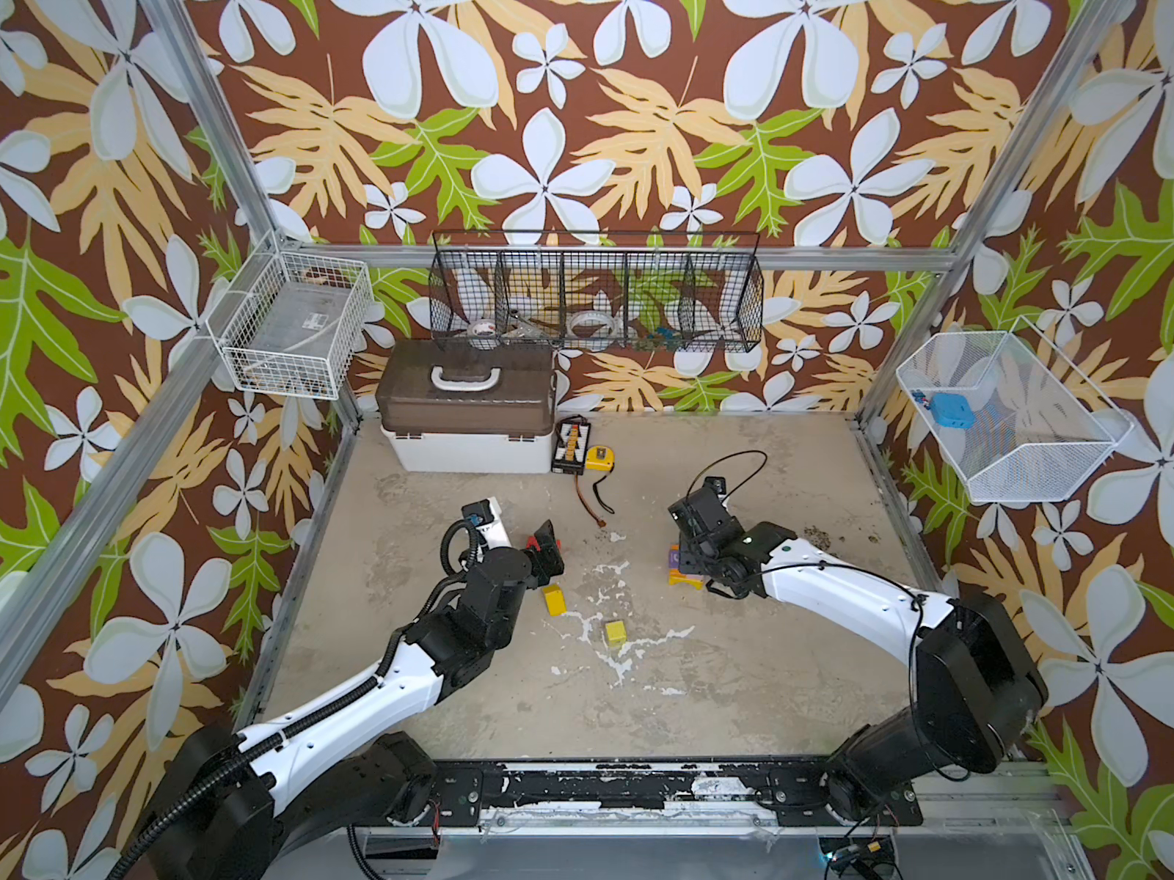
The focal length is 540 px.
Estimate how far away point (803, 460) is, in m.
1.158
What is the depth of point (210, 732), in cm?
43.5
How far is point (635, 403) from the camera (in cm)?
125.4
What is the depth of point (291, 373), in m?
0.800
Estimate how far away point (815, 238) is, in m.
0.938
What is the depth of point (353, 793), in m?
0.567
